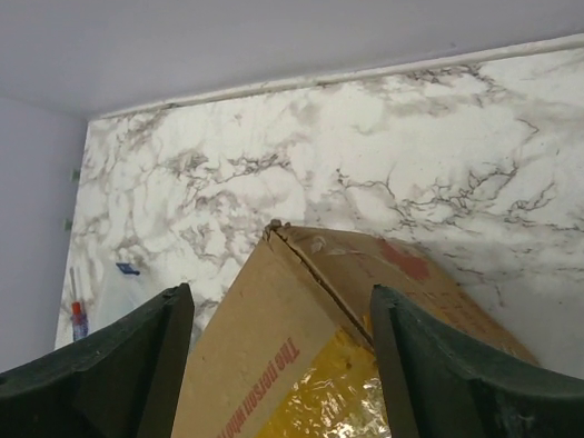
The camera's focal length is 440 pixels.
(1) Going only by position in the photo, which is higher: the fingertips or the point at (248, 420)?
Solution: the fingertips
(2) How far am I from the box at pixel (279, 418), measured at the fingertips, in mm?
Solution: 84
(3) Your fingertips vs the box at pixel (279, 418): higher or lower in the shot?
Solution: higher
